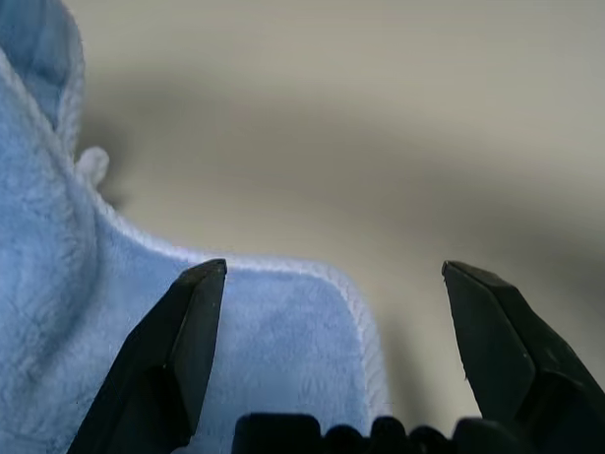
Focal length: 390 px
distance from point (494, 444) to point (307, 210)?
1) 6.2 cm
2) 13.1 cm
2
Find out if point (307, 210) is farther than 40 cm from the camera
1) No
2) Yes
1
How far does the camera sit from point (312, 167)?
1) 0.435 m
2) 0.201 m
2
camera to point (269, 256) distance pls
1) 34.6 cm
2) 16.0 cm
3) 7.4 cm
2
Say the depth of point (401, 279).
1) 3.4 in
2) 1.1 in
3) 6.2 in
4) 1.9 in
3
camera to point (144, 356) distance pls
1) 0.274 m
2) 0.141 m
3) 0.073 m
3
